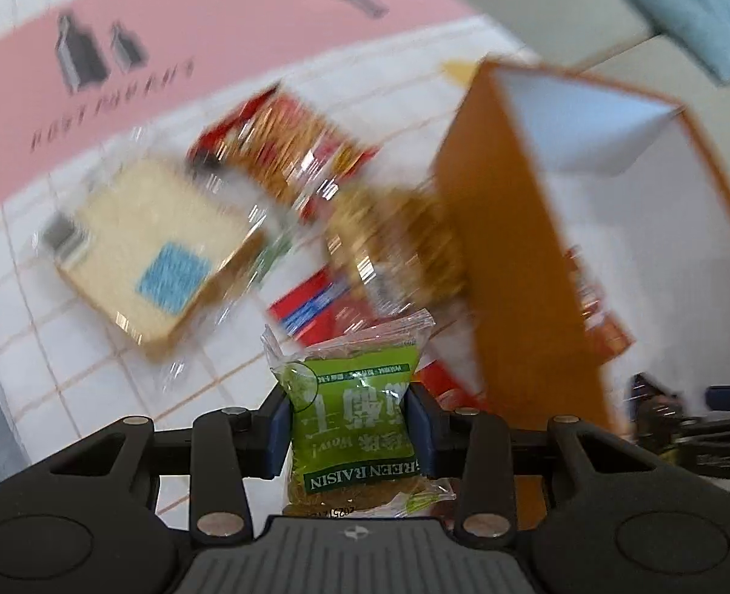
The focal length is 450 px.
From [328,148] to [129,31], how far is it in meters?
0.279

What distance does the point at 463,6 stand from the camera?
0.467m

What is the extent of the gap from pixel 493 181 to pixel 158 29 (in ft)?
1.205

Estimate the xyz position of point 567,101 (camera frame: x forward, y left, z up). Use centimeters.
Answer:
(28.3, -14.8, 14.1)

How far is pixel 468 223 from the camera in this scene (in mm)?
288

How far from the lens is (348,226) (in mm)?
270

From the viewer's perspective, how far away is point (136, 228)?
0.253 meters

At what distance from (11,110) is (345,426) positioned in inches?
16.70

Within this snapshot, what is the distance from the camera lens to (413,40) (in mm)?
414

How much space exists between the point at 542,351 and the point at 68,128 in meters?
0.388

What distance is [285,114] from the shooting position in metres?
0.295

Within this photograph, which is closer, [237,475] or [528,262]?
[237,475]

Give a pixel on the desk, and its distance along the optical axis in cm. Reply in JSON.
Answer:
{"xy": [68, 365], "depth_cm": 23.8}

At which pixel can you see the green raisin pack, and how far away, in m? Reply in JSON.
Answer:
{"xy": [355, 419], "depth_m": 0.128}

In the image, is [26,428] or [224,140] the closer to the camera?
[26,428]

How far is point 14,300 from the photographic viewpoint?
24.4cm

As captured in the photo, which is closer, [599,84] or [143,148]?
[599,84]

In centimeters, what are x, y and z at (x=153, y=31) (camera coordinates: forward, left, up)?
(36.3, 21.3, 26.7)

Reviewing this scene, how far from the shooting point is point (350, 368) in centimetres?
13.1
